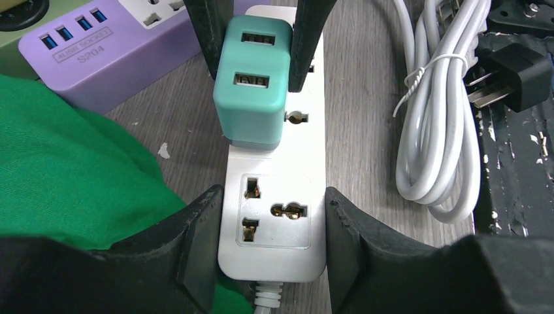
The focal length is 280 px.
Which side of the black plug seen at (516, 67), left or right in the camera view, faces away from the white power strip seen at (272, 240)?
Right.

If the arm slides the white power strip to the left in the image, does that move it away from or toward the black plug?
Away from.

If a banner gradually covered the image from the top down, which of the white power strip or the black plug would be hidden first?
The black plug.

